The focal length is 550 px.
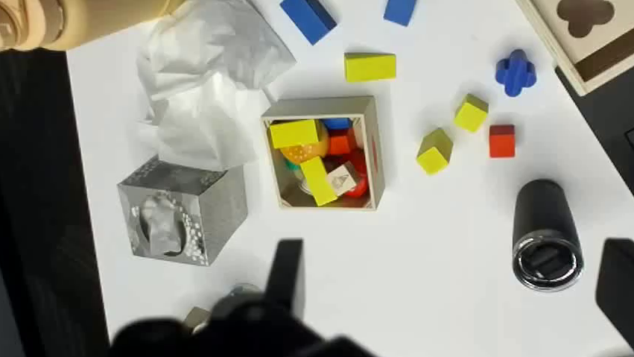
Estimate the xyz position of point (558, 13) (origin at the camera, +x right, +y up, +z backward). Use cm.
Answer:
(25.5, 17.5, -57.0)

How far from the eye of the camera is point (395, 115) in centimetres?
69.0

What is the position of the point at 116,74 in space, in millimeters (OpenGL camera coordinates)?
(-277, 144, -782)

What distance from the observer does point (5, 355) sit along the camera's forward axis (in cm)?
221.0

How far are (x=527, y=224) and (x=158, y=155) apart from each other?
0.515m

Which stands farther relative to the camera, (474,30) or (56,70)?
(56,70)

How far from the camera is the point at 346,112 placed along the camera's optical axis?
2.168 ft

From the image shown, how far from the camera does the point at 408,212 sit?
0.747 metres

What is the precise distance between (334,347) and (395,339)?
809mm

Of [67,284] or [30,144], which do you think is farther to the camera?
[67,284]

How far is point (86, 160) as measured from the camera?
0.870 metres

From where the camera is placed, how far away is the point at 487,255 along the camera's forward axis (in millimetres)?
740

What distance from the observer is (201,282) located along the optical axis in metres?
0.929

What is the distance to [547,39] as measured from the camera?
544 millimetres

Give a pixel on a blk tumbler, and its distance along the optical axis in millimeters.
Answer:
[545,214], 578 millimeters

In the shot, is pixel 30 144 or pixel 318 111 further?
pixel 30 144

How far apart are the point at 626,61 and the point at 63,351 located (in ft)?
8.173

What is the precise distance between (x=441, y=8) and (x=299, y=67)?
189 millimetres
